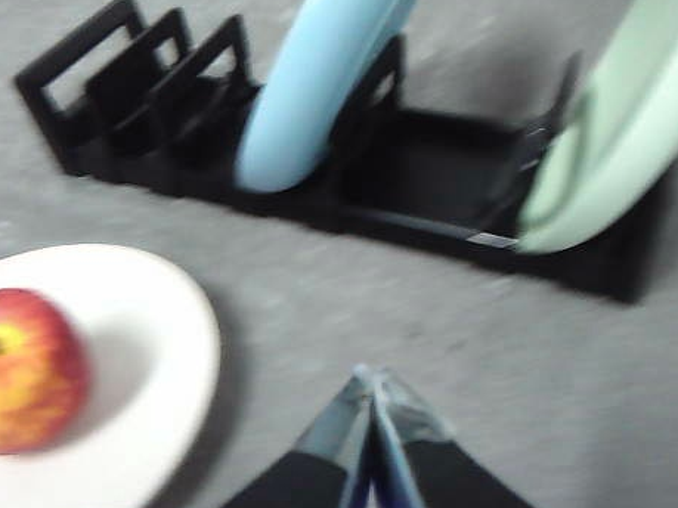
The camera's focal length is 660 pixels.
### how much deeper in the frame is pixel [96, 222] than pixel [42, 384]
154 millimeters

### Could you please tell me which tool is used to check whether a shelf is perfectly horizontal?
A spirit level

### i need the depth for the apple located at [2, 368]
294 millimeters

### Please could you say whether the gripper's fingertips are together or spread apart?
Together

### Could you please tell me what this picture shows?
A red and yellow apple sits on a white plate on a grey surface, near a black rack holding a light blue item and a pale green one, with gripper tips at the bottom edge.

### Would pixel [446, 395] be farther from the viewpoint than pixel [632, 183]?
Yep

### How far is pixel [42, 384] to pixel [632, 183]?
263 millimeters

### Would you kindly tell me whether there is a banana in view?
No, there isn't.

